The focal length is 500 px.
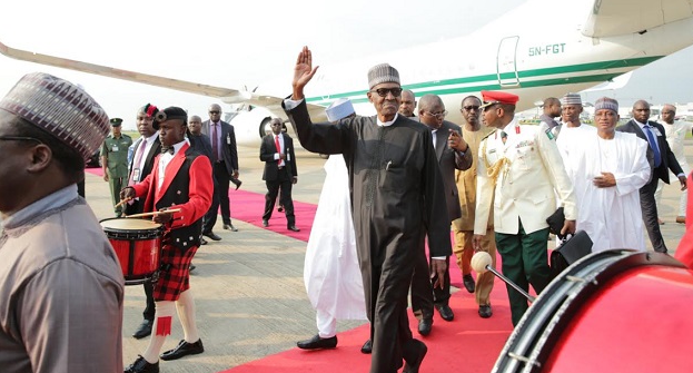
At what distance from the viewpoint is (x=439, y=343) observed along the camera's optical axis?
3.69 m

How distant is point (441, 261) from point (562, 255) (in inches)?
47.7

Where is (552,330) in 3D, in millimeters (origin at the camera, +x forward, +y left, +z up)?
(1235, -509, -355)

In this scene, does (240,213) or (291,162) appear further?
(240,213)

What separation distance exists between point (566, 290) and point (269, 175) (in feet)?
21.7

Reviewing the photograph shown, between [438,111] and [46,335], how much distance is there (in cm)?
370

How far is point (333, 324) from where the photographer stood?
11.9 feet

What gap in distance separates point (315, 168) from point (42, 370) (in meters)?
15.9

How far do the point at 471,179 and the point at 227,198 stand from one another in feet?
13.6

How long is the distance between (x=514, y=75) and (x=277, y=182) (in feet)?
23.0

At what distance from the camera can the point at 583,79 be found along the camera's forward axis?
11.1 metres

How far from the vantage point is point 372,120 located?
3.01 m

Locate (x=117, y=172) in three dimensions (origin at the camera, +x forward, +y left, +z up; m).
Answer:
(7.25, 3.37, 0.21)

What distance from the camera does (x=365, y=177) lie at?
289cm

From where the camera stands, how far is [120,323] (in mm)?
1149

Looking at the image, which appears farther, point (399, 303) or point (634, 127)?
point (634, 127)

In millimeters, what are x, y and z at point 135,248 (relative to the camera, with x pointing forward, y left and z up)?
(2795, 1195, -352)

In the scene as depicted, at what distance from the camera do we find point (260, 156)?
7.89 m

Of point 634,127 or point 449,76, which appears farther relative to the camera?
point 449,76

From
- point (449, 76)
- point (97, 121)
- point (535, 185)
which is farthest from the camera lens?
point (449, 76)

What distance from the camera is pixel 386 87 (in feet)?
9.64

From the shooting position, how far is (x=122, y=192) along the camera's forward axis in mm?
3424

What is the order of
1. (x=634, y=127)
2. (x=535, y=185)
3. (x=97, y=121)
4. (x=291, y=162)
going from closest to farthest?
(x=97, y=121)
(x=535, y=185)
(x=634, y=127)
(x=291, y=162)
